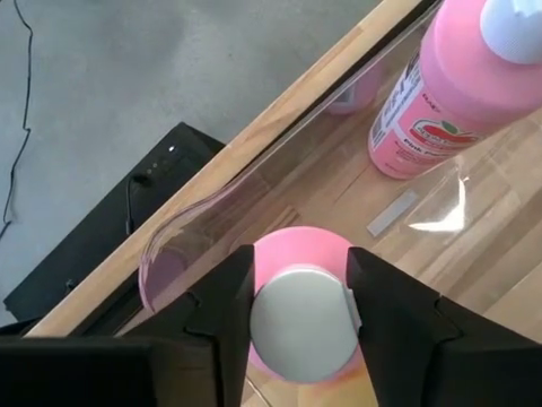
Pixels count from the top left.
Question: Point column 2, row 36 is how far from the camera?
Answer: 123.2 centimeters

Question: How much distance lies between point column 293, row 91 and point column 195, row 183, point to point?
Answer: 9.6 centimeters

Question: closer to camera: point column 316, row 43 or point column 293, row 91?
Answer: Point column 293, row 91

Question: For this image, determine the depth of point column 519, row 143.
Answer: 24.7 centimeters

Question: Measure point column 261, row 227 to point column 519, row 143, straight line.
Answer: 18.6 centimeters

